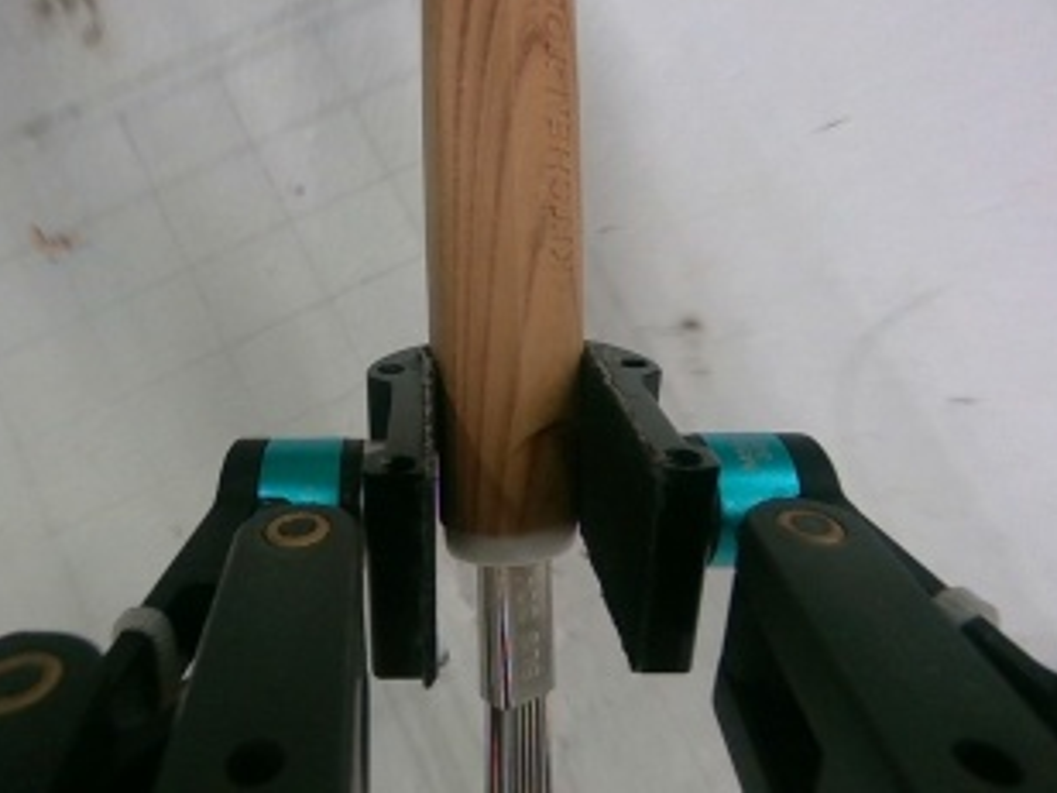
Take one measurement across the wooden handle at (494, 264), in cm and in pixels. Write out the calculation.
True size ~ 1.9 cm
Edges: (431, 266), (579, 263)
Apparent size = sqrt((579 - 431)**2 + (266 - 263)**2) = 148 px
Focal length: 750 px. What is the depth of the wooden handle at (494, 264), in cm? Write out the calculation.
Depth = focal length * true size / apparent size = 750 * 1.9 / 148 = 9.6 cm
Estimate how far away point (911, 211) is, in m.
0.161
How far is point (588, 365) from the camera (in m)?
0.095
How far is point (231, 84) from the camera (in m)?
0.168
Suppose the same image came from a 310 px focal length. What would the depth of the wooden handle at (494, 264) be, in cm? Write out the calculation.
Depth = focal length * true size / apparent size = 310 * 1.9 / 148 = 4.0 cm
